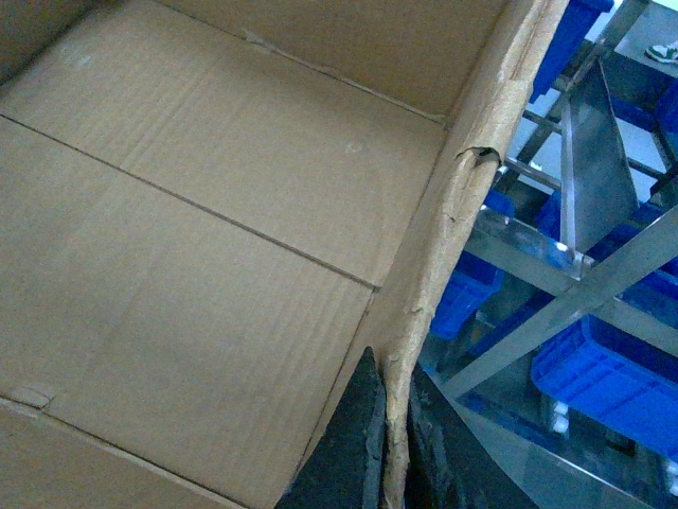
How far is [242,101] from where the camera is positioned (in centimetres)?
31.5

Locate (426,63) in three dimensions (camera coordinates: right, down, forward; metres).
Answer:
(0.056, -0.140, 0.296)

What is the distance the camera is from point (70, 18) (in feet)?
1.038

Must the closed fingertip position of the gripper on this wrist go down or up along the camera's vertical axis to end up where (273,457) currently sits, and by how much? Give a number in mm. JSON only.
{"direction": "down", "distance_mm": 84}

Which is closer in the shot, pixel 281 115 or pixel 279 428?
pixel 279 428

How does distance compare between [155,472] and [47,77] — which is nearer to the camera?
[155,472]

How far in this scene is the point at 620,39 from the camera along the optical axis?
2.925ft

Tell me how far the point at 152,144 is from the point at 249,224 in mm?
91

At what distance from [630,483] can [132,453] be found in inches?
35.76

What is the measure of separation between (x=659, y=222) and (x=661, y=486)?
2.325 ft

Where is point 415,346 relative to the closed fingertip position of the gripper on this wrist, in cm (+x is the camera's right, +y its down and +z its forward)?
(0.5, -0.6, -1.6)

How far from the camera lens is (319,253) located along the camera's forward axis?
0.277 m

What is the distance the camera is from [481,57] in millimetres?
238

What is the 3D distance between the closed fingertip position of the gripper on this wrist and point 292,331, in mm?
162

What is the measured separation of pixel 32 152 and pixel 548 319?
1.714ft

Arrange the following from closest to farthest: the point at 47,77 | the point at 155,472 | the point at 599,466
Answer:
1. the point at 155,472
2. the point at 47,77
3. the point at 599,466

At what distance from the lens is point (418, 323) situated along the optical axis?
0.286ft

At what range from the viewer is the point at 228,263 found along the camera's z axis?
26.7 centimetres

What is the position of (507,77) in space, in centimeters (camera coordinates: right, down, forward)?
(4.5, -5.1, 11.7)

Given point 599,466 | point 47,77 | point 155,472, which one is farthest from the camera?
point 599,466

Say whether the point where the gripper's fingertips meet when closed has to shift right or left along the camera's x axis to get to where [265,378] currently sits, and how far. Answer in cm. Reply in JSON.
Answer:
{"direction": "left", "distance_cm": 5.6}

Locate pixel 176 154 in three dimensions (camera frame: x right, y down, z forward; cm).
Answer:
(-11.7, -7.4, 29.1)

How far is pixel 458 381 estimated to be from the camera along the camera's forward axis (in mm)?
715

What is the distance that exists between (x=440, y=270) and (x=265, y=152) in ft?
0.784

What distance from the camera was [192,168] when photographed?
11.35 inches

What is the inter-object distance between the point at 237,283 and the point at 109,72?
0.191 m

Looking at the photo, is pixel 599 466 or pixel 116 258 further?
pixel 599 466
